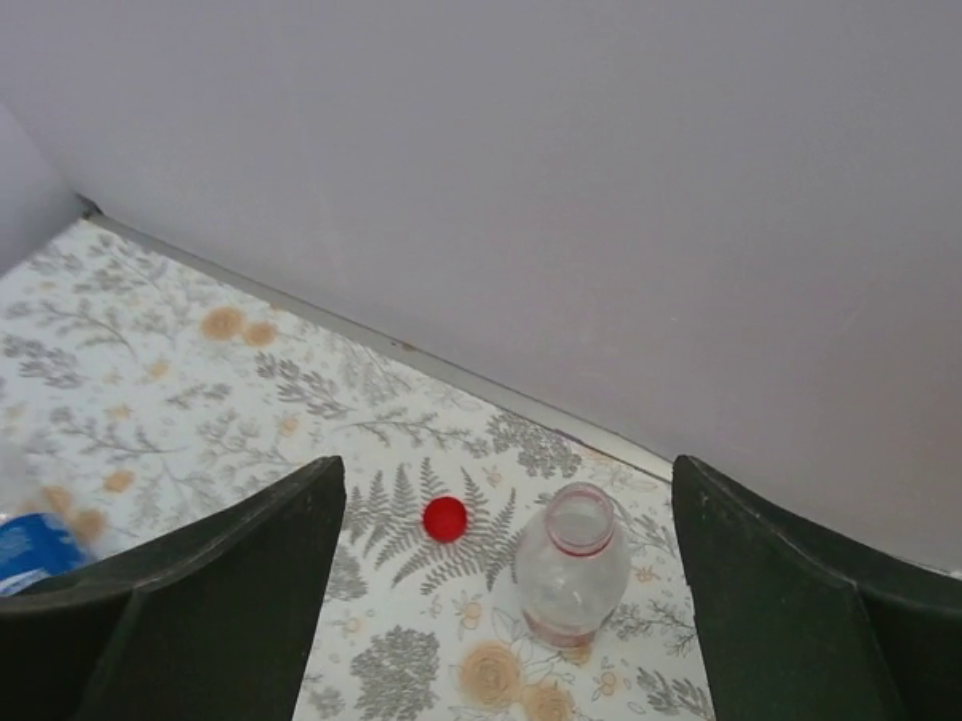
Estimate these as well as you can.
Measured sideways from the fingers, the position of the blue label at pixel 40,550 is two hundred ninety-eight millimetres left.
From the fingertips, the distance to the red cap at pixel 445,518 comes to three hundred twelve millimetres.
